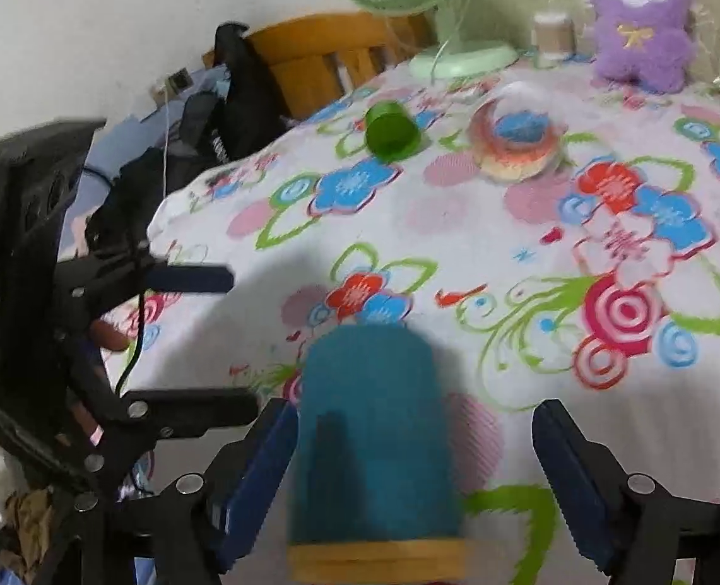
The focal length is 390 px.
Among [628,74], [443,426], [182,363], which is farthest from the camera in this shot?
[628,74]

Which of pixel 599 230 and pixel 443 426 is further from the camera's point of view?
pixel 599 230

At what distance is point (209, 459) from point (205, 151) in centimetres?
99.1

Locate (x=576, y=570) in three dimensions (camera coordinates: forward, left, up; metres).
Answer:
(0.108, -0.083, -0.113)

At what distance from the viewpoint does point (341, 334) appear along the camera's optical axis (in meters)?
0.166

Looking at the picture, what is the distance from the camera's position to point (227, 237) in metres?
0.372

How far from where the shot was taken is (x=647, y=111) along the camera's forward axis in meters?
0.297

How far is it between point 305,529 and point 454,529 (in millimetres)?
49

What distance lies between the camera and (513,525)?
0.132 metres

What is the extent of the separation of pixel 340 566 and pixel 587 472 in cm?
8.1

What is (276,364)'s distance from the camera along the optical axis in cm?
23.9

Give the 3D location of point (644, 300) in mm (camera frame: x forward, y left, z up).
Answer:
(174, -157, -4)

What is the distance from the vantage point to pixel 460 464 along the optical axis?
16.0 cm

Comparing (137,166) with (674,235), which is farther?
(137,166)

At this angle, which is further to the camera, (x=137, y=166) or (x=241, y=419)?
(x=137, y=166)

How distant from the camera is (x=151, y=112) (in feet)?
3.874

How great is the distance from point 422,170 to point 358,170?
0.230ft

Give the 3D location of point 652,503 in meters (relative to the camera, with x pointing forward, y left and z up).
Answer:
(0.055, -0.059, -0.045)

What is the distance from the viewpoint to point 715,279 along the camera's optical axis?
0.160 m

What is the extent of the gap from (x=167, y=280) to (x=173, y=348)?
9.9 centimetres

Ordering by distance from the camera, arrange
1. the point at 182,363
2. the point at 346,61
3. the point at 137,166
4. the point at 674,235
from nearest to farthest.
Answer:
the point at 674,235 < the point at 182,363 < the point at 346,61 < the point at 137,166

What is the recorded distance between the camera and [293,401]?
215 mm

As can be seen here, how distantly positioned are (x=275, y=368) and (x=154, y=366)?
0.125 meters
